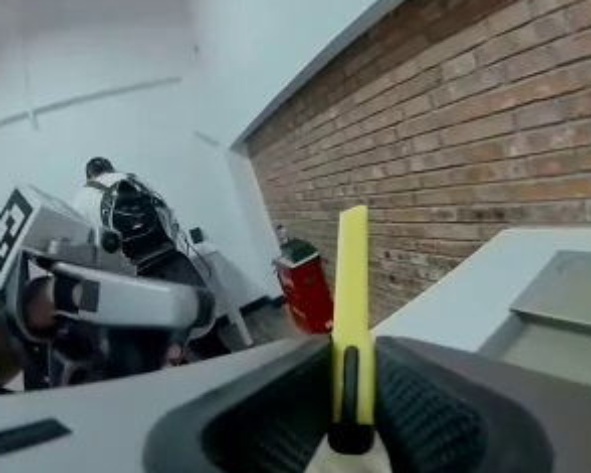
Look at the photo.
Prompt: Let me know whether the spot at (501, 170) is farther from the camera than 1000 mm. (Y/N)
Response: N.

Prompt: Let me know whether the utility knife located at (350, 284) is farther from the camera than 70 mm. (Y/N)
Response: Y.

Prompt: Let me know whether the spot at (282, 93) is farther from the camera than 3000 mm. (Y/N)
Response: N.

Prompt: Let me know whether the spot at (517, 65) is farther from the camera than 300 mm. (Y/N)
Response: Y.

